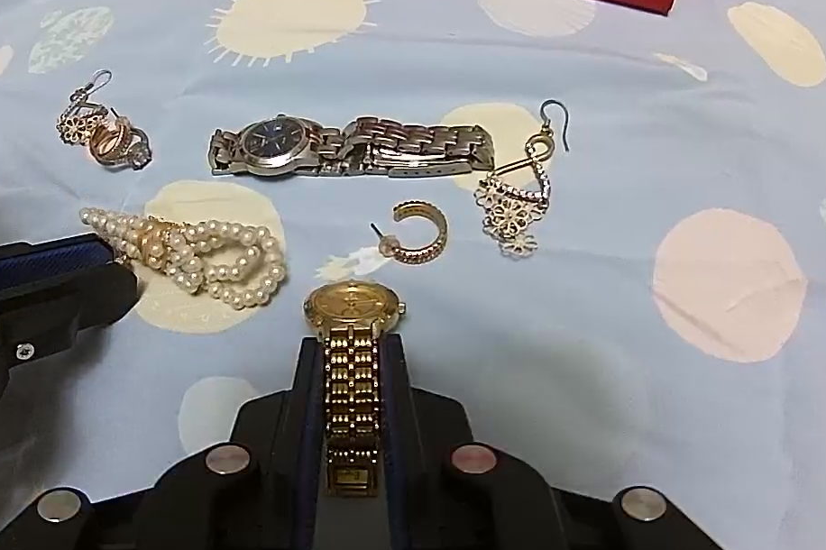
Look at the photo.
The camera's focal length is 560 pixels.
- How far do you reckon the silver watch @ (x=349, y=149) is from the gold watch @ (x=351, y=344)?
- 7 cm
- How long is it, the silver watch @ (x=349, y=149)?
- 9 cm
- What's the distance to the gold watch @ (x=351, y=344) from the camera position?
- 12 cm
